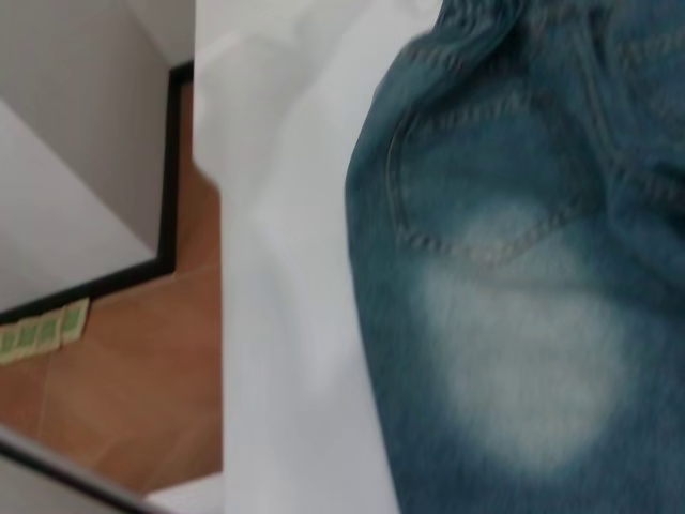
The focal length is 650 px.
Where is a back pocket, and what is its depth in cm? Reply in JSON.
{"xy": [484, 177], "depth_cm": 40.0}
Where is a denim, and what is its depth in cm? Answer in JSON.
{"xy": [515, 187], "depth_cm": 38.8}
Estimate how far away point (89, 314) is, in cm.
154.1
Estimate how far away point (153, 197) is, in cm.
156.7
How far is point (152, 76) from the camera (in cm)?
175.0
